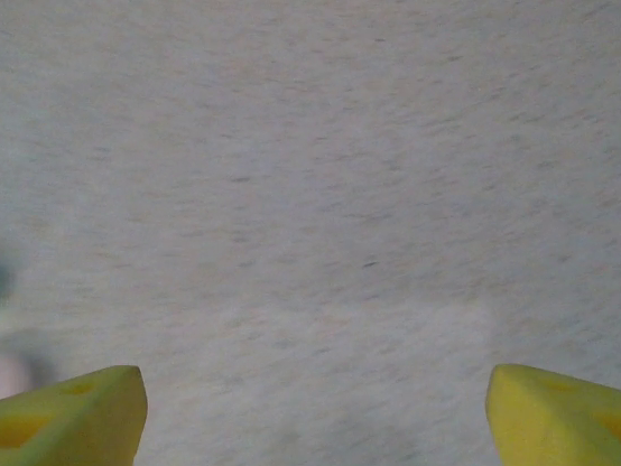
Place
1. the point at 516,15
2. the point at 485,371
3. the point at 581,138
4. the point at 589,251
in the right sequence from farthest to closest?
the point at 516,15, the point at 581,138, the point at 589,251, the point at 485,371

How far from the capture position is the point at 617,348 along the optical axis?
0.751 ft

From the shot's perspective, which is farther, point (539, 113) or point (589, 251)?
point (539, 113)

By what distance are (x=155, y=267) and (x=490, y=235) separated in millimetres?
204

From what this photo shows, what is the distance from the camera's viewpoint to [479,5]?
1.125 ft

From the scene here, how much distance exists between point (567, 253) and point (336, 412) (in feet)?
0.52

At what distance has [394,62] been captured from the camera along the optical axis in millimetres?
325

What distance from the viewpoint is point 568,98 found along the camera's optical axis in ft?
0.98

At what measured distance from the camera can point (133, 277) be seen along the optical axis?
0.880ft

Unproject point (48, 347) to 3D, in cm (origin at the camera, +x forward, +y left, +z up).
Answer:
(25.4, 15.3, -6.7)

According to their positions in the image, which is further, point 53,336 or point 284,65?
point 284,65

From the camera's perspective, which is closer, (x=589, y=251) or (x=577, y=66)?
(x=589, y=251)

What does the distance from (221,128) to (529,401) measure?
276mm

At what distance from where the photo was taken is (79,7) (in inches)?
15.03

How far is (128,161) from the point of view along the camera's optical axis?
306mm

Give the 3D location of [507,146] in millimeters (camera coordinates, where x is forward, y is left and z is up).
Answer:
(287, -129, 57)

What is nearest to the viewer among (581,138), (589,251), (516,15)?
(589,251)

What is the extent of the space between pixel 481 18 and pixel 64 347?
1.219 ft

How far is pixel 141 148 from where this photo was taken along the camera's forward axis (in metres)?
0.31

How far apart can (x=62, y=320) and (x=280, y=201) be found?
0.15 meters

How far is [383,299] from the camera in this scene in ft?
0.82

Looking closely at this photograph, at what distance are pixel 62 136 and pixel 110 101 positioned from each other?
4.4 cm

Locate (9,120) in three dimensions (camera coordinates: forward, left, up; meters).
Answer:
(0.331, 0.231, 0.087)
